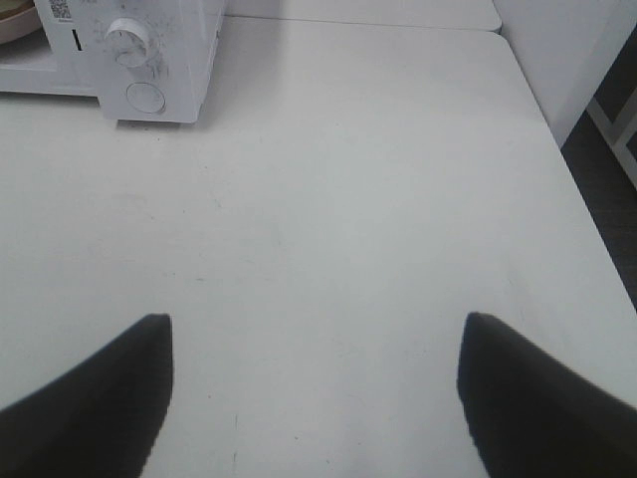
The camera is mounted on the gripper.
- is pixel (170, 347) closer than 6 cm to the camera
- Nope
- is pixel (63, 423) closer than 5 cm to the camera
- Nope
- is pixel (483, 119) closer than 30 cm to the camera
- Nope
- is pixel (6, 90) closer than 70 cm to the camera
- Yep
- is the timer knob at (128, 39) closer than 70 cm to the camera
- Yep
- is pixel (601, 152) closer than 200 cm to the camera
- Yep
